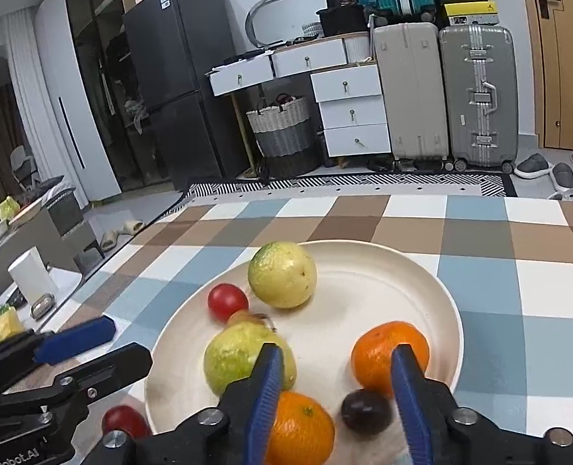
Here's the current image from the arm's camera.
From the camera's viewpoint, the farther of pixel (142, 141) and pixel (292, 167) is pixel (142, 141).
The scene depth at pixel (177, 353) is 22 centimetres.
Looking at pixel (276, 90) and pixel (150, 192), the camera sits closer to pixel (276, 90).
The range from the camera to pixel (325, 330) is 21 centimetres.
In this image, the depth of pixel (160, 76) is roughly 188 centimetres.
